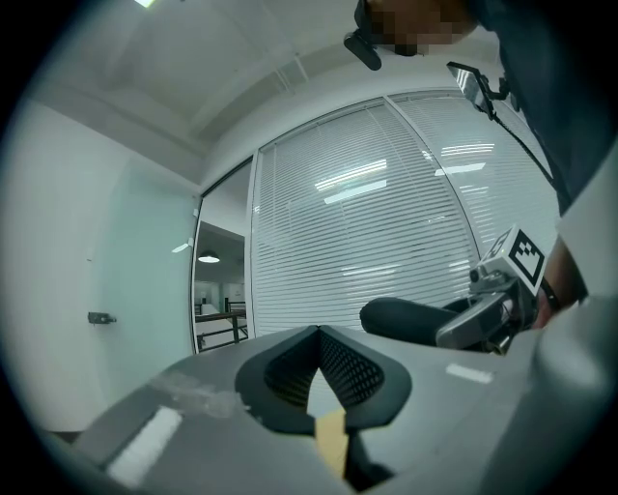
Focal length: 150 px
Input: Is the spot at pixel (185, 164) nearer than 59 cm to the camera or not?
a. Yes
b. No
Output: b. No
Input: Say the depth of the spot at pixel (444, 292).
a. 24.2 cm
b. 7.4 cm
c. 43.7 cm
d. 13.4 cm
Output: c. 43.7 cm
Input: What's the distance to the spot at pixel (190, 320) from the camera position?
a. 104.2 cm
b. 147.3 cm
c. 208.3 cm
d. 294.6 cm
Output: a. 104.2 cm
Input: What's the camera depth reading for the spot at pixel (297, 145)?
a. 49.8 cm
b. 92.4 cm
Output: b. 92.4 cm
